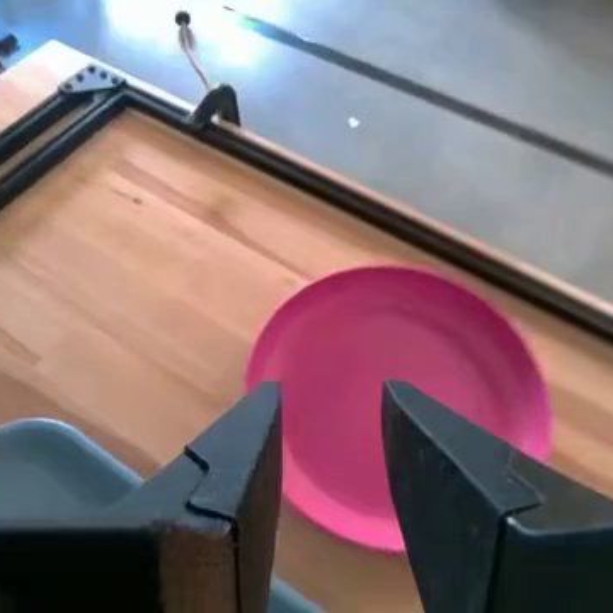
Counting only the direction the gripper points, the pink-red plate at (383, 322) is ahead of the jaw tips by 0.39 m.
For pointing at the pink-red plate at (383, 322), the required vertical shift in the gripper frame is down.
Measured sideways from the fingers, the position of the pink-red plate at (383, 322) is 0.08 m to the right.
